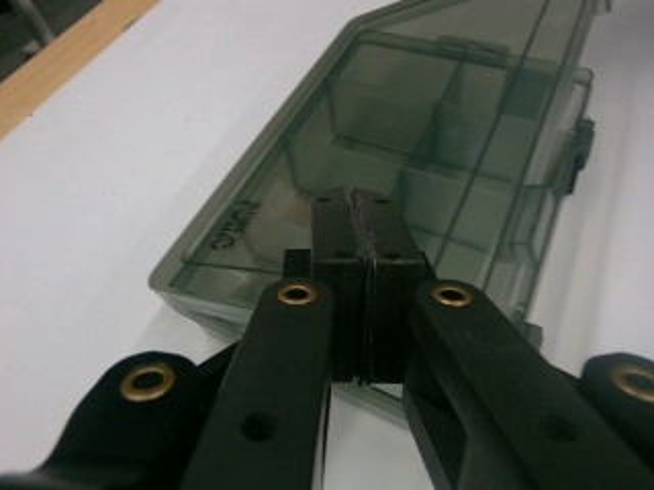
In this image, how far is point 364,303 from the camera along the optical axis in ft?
0.284

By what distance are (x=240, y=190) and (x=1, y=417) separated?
153mm

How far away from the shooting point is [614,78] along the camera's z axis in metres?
0.284

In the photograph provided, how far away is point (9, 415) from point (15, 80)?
1.078ft

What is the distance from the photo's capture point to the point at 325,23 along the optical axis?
356mm

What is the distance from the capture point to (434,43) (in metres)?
0.254

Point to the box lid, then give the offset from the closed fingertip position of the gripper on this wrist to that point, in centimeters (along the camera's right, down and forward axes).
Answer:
(458, 133), offset (5.9, -5.9, 11.6)

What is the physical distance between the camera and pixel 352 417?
0.607 ft

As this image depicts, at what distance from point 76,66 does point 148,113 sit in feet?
0.482

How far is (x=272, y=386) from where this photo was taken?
5.7 centimetres

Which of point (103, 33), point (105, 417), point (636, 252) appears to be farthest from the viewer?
point (103, 33)

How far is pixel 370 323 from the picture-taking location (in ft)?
0.283

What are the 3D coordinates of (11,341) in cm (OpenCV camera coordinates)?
(-16.2, 5.0, 22.2)

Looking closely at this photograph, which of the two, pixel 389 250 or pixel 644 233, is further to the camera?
pixel 644 233

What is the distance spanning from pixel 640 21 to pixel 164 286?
0.362m

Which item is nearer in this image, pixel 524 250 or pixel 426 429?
pixel 426 429

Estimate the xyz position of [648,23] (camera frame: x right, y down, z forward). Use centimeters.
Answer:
(22.5, -15.5, 31.2)

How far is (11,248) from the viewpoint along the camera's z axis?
0.258 metres
